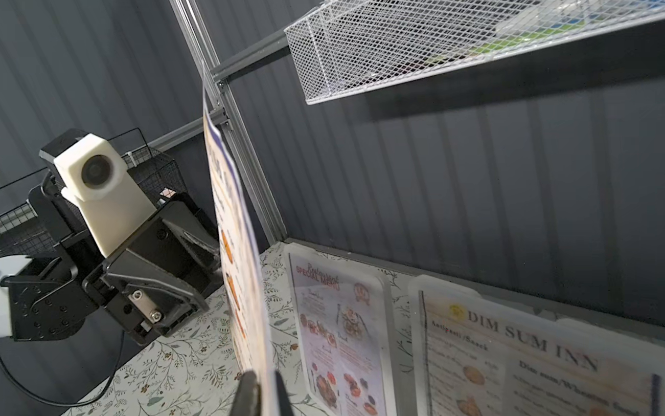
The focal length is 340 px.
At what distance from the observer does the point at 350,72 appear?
1.485 feet

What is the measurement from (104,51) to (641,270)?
3.117 feet

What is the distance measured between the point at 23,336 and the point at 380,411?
0.367 metres

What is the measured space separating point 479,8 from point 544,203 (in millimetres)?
279

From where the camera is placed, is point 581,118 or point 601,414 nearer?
point 601,414

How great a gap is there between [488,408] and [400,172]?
1.302 feet

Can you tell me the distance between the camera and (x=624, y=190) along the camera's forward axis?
46.3 cm

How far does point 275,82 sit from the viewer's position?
0.737m

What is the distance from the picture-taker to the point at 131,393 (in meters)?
0.611

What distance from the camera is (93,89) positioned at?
0.647 meters

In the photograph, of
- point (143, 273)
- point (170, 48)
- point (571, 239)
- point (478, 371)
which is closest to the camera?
point (143, 273)

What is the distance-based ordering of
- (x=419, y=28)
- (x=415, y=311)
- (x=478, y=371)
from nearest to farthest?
(x=478, y=371) < (x=415, y=311) < (x=419, y=28)

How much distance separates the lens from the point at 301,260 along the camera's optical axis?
44.1 centimetres

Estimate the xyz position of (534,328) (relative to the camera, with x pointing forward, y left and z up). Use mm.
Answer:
(270, -133, -75)

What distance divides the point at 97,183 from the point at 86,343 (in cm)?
66.5

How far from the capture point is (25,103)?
563 millimetres

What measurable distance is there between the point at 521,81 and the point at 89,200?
48.7 centimetres

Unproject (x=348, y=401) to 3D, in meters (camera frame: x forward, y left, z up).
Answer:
(0.438, -0.014, -0.218)

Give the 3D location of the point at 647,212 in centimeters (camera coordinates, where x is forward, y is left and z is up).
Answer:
(46.2, -34.2, -0.3)

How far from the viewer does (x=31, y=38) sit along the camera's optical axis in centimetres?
56.2

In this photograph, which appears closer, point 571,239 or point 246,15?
point 571,239

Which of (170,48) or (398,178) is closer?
(398,178)

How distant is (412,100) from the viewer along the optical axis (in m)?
0.566
